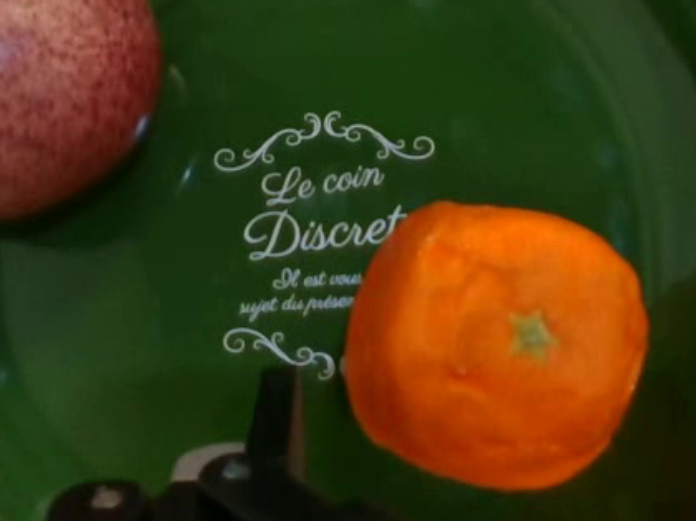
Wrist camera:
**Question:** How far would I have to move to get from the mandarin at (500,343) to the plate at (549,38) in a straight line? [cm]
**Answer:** Approximately 9.1 cm.

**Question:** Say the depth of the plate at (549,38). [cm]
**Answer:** Approximately 24.9 cm.

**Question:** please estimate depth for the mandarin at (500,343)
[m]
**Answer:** Approximately 0.193 m.

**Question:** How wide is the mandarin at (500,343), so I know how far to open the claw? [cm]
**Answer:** Approximately 6.3 cm.

